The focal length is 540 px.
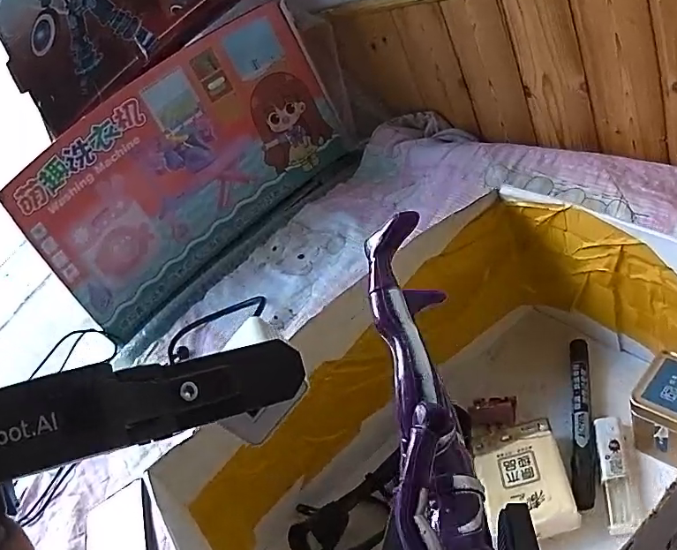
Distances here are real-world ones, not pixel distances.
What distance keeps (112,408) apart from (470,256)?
30.8 cm

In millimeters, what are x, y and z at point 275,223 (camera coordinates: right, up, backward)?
(-88, 72, -757)

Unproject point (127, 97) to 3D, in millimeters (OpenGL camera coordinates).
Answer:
(-293, 247, -676)

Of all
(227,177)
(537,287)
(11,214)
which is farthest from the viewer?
(227,177)

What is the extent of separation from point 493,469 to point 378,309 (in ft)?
0.715

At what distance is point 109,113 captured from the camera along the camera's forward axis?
2.195ft

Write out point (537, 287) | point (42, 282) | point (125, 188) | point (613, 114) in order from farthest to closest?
point (42, 282)
point (125, 188)
point (613, 114)
point (537, 287)

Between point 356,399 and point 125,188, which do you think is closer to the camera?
point 356,399

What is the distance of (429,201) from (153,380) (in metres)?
0.536

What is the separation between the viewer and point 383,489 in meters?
0.330

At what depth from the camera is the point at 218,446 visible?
313mm

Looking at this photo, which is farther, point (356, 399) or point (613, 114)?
point (613, 114)

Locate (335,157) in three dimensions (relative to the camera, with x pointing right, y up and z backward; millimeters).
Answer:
(-9, 190, -869)

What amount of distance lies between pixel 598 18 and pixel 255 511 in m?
0.543

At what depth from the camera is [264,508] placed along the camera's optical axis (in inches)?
13.54

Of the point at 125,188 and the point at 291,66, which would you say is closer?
the point at 125,188

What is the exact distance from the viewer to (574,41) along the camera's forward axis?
0.510 meters

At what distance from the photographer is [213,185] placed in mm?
776

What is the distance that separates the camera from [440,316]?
38.2 cm

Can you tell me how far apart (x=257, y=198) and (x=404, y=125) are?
0.241 m

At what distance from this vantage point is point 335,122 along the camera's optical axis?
0.854 meters

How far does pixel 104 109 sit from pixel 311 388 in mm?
534

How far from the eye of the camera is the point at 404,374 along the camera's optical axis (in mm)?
114
